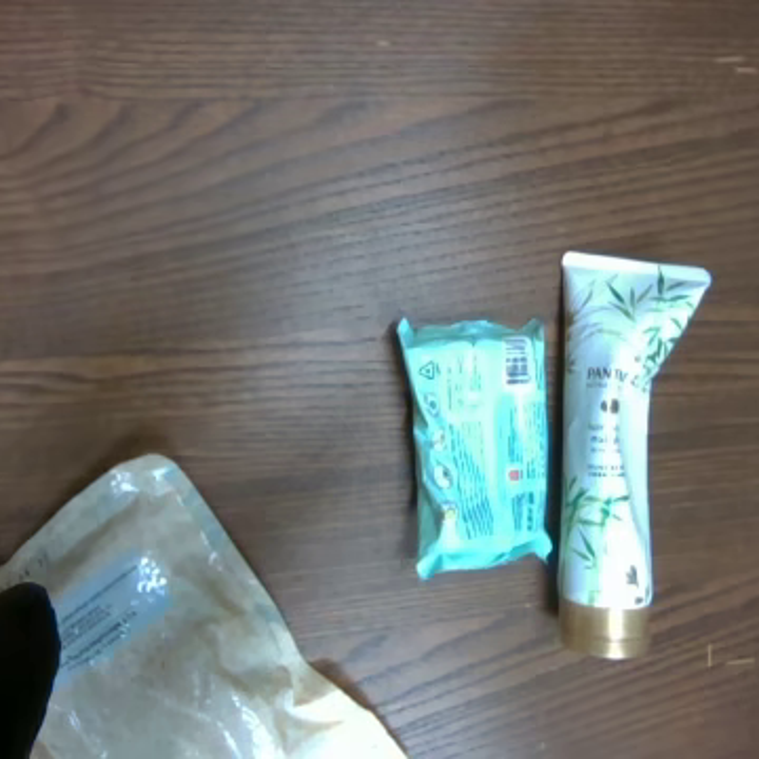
> from the fingertips, is the green packet at x=473, y=359 under 10 cm away
No
> Is the tube at x=633, y=298 located on the left relative to the gripper in this image?
No
> How much reach is still needed along the approach axis to get level with the tube at x=633, y=298? Round it. Tell me briefly.
Close to 27 cm.
